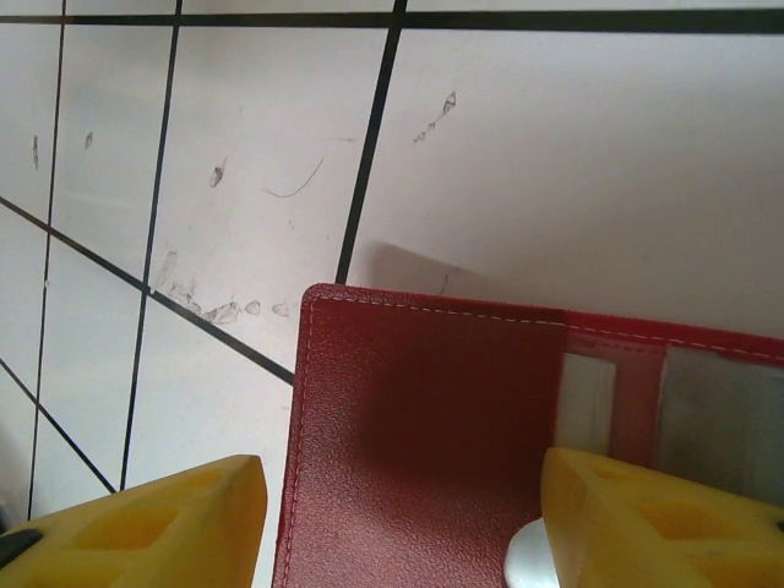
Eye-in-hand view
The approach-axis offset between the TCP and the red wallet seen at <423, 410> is 0.011 m.
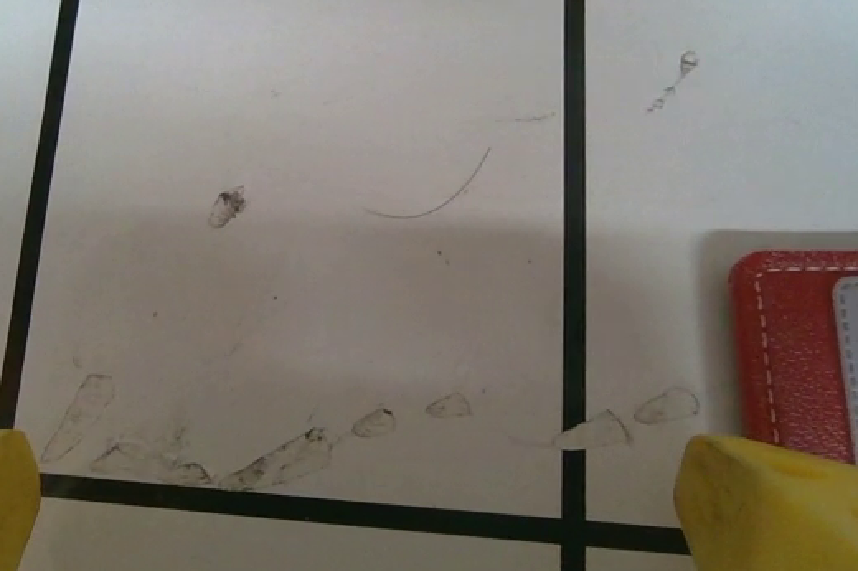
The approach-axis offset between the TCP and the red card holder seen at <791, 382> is 0.013 m.
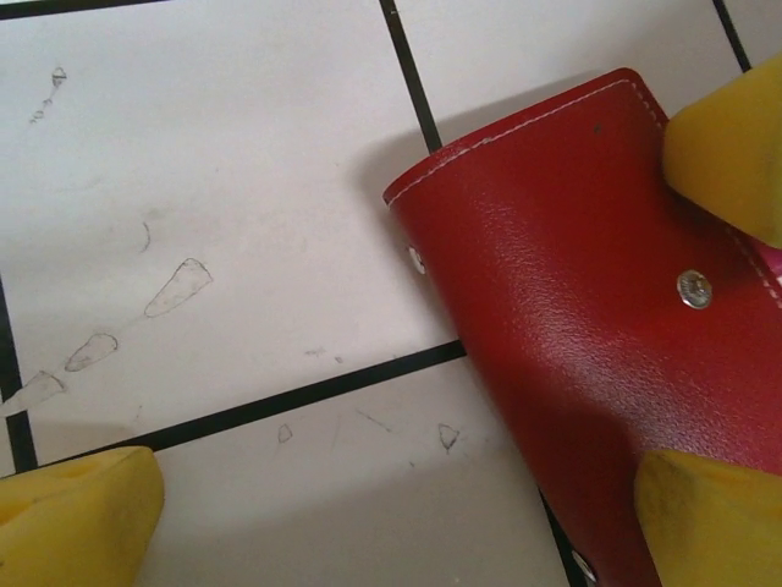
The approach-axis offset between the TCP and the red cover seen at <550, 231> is 0.027 m.
